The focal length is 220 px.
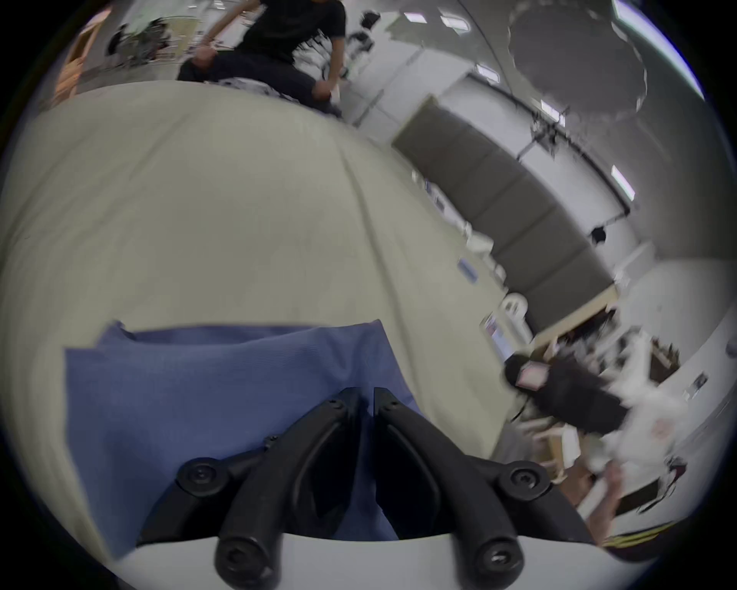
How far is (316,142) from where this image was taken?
40.3cm

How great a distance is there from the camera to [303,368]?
0.126 metres

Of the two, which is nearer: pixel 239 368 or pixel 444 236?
pixel 239 368

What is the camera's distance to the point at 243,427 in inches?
3.46

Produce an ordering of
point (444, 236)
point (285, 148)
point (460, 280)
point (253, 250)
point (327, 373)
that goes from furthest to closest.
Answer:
1. point (444, 236)
2. point (460, 280)
3. point (285, 148)
4. point (253, 250)
5. point (327, 373)

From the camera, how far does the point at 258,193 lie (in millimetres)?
210

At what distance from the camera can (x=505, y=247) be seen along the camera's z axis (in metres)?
0.654

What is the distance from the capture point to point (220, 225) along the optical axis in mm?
158

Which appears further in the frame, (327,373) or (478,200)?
(478,200)

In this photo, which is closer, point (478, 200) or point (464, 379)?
point (464, 379)

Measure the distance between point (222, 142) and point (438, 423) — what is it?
1.473 ft

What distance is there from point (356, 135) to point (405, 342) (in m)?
0.811

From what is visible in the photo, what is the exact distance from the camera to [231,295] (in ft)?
0.445

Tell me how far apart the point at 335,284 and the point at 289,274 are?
4.5cm

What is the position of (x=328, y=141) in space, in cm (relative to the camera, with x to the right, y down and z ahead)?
(-10.1, -38.9, 45.5)

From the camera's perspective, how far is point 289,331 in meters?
0.149

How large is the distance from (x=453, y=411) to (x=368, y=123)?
11.331 feet

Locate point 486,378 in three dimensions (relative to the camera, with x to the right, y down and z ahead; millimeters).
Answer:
(173, 121, 275)

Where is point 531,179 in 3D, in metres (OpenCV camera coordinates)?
(0.568, -0.408, 0.550)

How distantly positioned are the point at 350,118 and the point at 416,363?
12.541ft

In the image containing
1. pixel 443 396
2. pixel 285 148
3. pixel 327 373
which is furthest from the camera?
pixel 285 148

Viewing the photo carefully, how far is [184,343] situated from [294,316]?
0.269 feet

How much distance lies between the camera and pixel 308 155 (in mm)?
338
